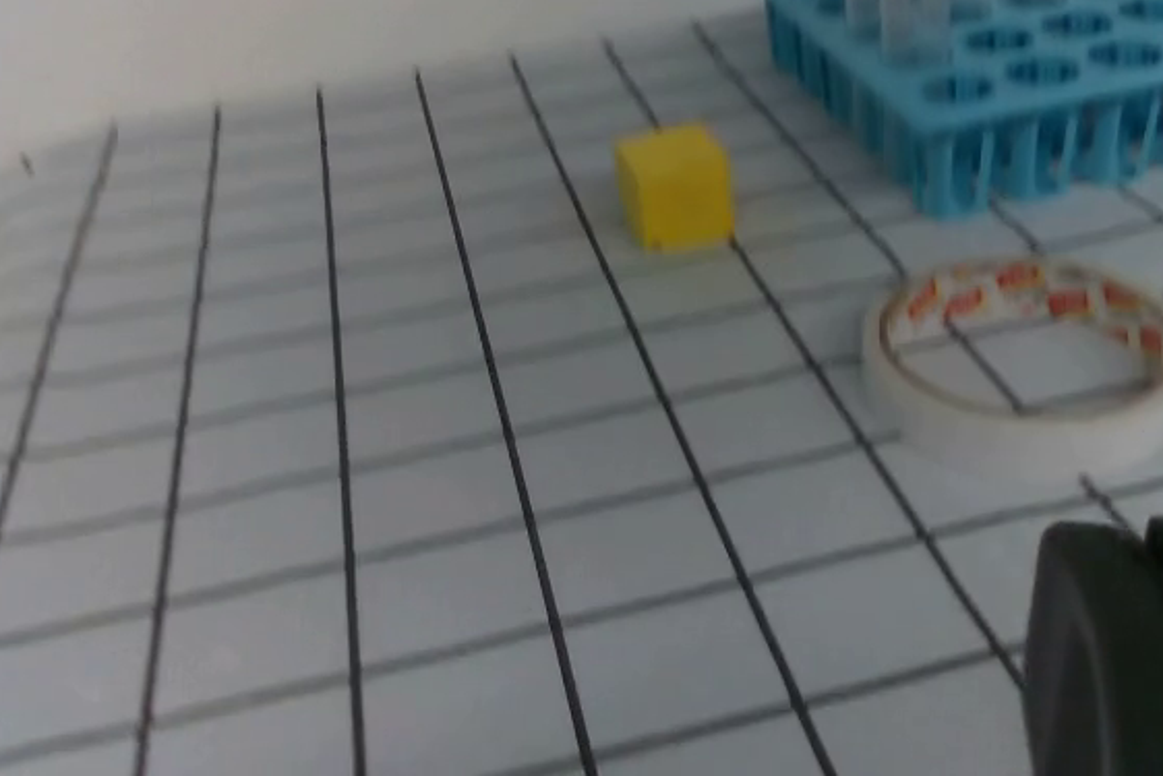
To grasp the yellow cube, the gripper must open about 4.4 centimetres.
Weighing the tape roll against the yellow cube for camera distance, the nearer is the tape roll.
The yellow cube located at (673,170) and the tape roll located at (975,435) are 16.2 centimetres apart.
